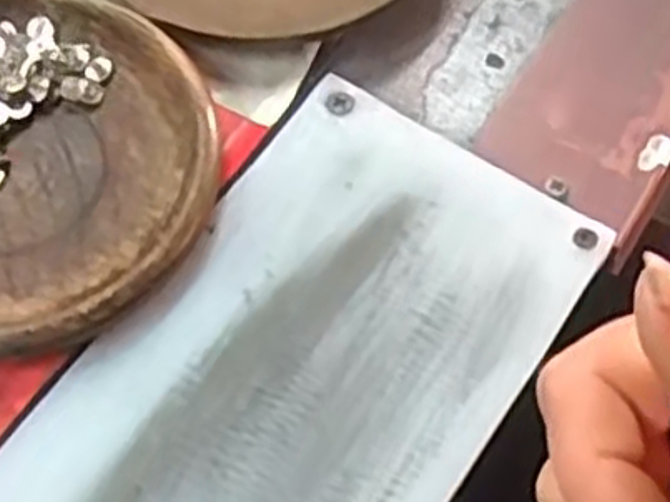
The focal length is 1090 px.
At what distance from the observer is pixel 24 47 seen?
31.3 cm

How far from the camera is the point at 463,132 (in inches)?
12.48

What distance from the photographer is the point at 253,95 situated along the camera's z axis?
0.32 meters

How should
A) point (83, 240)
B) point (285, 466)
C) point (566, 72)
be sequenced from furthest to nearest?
point (566, 72)
point (83, 240)
point (285, 466)

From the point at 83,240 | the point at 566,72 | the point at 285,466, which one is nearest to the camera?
the point at 285,466

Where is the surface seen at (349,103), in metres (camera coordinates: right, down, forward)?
(0.004, -0.042, 0.313)

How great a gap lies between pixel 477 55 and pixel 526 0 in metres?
0.03

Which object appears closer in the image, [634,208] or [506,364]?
[506,364]

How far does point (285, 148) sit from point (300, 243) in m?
0.03

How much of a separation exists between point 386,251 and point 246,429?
2.34 inches

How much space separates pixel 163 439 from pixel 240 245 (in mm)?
56

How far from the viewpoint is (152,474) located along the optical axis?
0.853ft

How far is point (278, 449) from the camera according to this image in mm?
265

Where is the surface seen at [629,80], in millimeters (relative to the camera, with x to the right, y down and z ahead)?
(87, -51, 323)

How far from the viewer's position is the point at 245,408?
0.884ft

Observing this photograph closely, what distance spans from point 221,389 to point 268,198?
5.6 cm

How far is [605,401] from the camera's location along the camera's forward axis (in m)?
0.22

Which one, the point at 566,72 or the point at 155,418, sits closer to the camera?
the point at 155,418

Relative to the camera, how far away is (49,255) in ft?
0.95

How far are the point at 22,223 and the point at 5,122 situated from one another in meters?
0.03

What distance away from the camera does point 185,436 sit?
26.5 cm

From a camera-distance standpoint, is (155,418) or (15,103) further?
(15,103)

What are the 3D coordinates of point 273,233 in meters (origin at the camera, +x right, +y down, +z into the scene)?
(-0.016, -0.005, 0.292)
